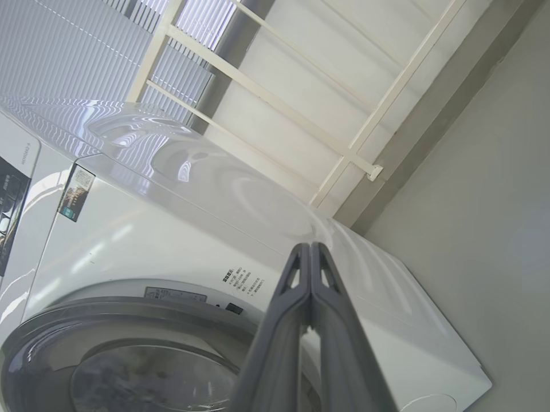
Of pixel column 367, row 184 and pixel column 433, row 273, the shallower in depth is pixel column 433, row 273.
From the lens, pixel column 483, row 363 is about 467 millimetres away.
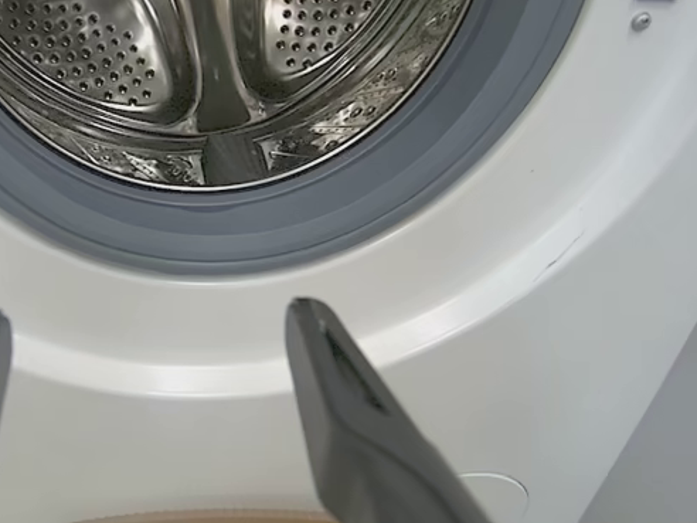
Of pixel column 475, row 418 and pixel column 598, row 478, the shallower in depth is pixel column 475, row 418.
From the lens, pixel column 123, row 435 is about 408 millimetres away.
